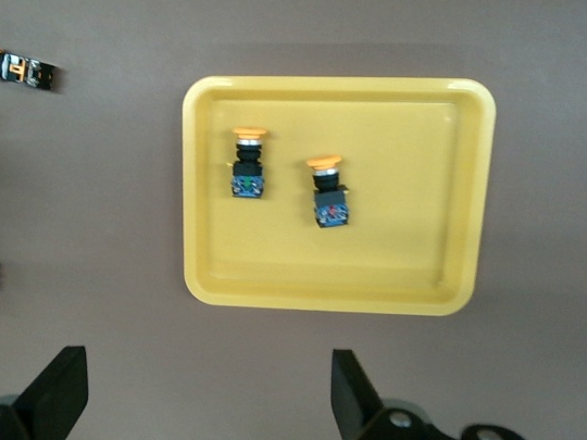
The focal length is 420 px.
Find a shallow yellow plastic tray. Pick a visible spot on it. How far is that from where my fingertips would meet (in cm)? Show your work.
Where the fingertips would meet: at (214, 360), depth: about 16.4 cm
Shallow yellow plastic tray: at (411, 139), depth: about 47.5 cm
Forward = object depth - fingertip depth = 47.5 - 16.4 = 31.1 cm
Right of the fingertips: about 20.3 cm
Down from the fingertips: about -13.6 cm
Distance = sqrt(forward^2 + right^2 + down^2) = sqrt(31.1^2 + 20.3^2 + (-13.6)^2) = 39.6 cm
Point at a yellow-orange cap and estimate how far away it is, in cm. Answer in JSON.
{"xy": [322, 162], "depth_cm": 46.1}
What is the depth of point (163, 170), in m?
0.509
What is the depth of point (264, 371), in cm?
54.6
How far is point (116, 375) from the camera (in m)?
0.569
